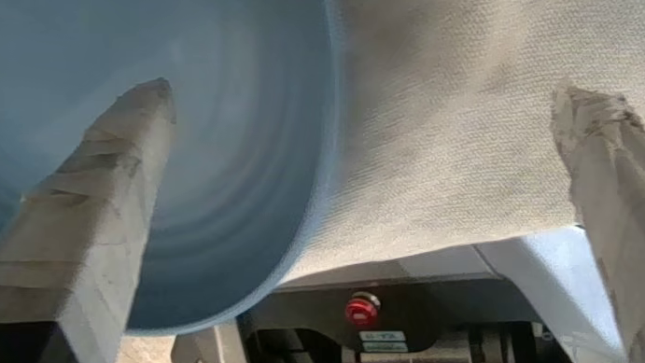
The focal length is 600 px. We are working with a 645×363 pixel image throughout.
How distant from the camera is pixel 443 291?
19.11 inches

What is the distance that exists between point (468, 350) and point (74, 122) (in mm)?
407

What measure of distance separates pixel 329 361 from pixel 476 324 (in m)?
0.163

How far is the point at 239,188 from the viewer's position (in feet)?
0.579

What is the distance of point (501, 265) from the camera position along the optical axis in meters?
0.447

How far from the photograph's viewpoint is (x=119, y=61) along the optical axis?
175 mm

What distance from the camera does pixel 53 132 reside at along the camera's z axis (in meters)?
0.190

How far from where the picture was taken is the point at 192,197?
18.4 cm

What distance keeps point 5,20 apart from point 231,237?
93 mm

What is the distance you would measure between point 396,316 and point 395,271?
4.7 cm

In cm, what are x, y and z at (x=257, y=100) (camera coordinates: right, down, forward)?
(-1.8, -2.2, 16.2)

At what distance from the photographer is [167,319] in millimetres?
181

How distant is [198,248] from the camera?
0.185 metres

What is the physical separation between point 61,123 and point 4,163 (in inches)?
0.90

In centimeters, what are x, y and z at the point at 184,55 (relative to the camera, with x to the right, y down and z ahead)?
(-3.9, -3.6, 16.8)

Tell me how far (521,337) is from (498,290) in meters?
0.063

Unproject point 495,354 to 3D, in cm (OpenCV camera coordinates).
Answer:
(13.8, 13.8, 49.9)

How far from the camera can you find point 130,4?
6.47 inches
